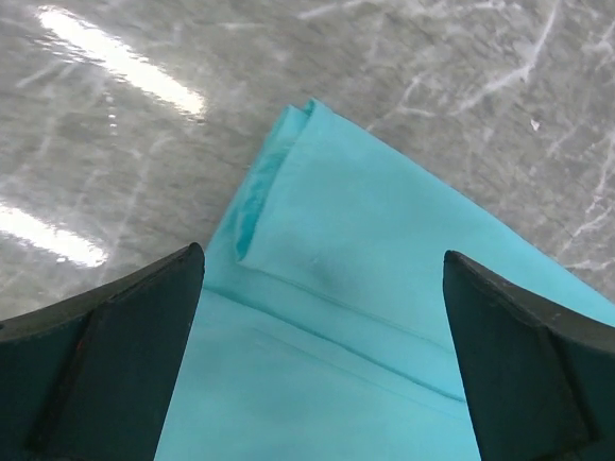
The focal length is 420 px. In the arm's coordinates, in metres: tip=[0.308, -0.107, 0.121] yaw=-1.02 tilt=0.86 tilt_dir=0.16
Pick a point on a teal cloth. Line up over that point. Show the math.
Teal cloth: at (320, 357)
Spot straight below the gripper: (256, 221)
Error right in the image ≈ 0.041 m
Error up in the image ≈ -0.093 m
Image right, in the arm's axes = (cos(yaw), sin(yaw)) = (cos(-1.02), sin(-1.02)) = (0.523, -0.852)
Image up, in the arm's axes = (-sin(yaw), cos(yaw)) = (0.852, 0.523)
Move = error right × image right + error up × image up = 0.041 × (0.523, -0.852) + (-0.093) × (0.852, 0.523) = (-0.058, -0.084) m
Goal = tip + move = (0.308, -0.107) + (-0.058, -0.084) = (0.250, -0.191) m
Distance to move = √((-0.058)² + (-0.084)²) = 0.102 m
Lined up already (within 0.02 m)? 0.102 ≥ 0.02, so no
